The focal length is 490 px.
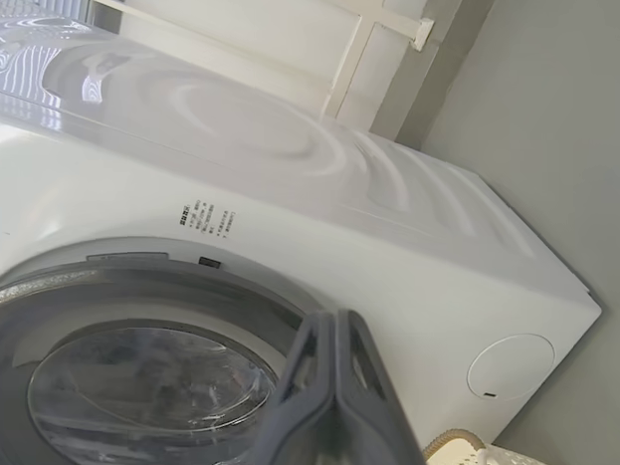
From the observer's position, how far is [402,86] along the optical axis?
3.077 feet

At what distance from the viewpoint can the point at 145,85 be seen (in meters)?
0.53

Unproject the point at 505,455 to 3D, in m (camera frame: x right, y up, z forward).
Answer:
(0.195, -0.223, 0.480)

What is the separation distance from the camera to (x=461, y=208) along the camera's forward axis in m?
0.58

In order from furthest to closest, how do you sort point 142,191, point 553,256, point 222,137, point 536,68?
point 536,68 → point 553,256 → point 222,137 → point 142,191

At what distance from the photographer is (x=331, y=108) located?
3.155 ft

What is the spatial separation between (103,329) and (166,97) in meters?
0.24

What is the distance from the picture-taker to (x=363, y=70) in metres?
0.95

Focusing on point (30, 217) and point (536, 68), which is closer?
point (30, 217)

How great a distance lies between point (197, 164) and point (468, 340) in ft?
1.07

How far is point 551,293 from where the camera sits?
49.0 centimetres

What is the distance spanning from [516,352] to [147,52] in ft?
1.84

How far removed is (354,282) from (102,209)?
0.23 metres

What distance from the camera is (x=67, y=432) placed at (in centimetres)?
56.9

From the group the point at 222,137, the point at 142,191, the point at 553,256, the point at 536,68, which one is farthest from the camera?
the point at 536,68

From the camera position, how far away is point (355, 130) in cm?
67.3

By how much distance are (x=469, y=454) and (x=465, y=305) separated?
0.17m

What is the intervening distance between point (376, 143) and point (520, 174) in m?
0.23

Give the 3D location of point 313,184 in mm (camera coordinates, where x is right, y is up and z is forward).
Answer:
(4, 48, 481)

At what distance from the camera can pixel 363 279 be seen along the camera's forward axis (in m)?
0.46

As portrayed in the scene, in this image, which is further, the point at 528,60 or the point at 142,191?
the point at 528,60

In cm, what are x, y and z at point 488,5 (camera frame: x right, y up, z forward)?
(31.5, 40.3, 86.4)

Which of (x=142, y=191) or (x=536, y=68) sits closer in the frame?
(x=142, y=191)
